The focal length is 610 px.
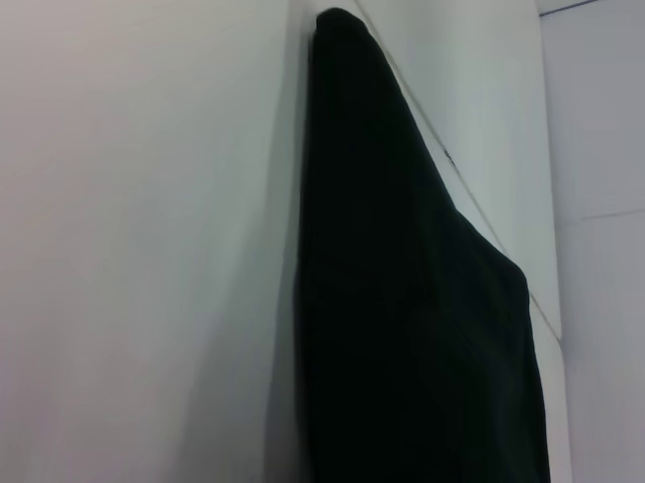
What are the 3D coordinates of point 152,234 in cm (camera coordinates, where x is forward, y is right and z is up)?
(17.2, -4.5, 0.3)

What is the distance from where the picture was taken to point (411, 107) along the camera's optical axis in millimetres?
387

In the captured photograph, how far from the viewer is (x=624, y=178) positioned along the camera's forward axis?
0.860 metres

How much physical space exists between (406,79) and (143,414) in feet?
0.945

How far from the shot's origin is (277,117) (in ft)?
0.789

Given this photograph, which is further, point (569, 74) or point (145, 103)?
point (569, 74)

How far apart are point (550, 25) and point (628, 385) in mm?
590

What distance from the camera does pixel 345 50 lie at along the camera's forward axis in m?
0.267

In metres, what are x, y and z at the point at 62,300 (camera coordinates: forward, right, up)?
(0.143, -0.058, -0.013)

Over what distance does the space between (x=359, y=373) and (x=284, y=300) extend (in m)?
0.038

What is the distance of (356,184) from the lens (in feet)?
0.809

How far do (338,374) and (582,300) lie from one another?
27.36 inches

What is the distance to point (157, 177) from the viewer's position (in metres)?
0.177

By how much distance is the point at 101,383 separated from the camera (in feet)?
0.490

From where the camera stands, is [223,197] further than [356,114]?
No

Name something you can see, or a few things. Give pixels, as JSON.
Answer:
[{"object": "black shirt", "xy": [403, 303]}]

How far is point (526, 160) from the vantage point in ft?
2.418

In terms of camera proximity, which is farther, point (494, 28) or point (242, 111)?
point (494, 28)
